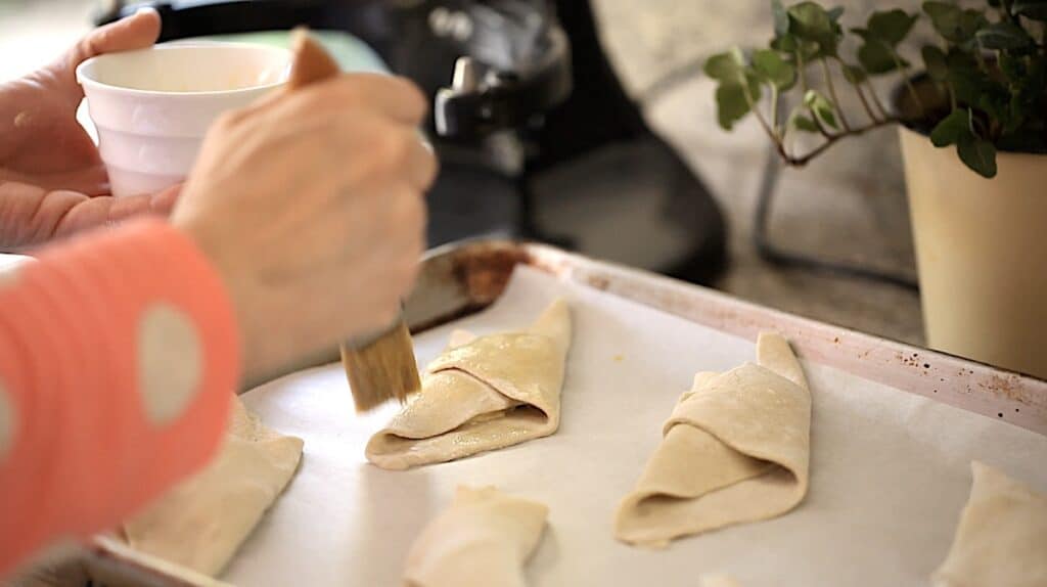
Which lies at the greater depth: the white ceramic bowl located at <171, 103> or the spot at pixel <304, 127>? white ceramic bowl located at <171, 103>
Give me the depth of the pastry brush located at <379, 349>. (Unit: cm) 67.3
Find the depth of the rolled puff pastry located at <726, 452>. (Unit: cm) 67.0
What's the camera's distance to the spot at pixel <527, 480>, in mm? 681
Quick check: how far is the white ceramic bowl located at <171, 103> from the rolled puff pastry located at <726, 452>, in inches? 10.2
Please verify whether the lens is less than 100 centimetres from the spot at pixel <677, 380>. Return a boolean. true
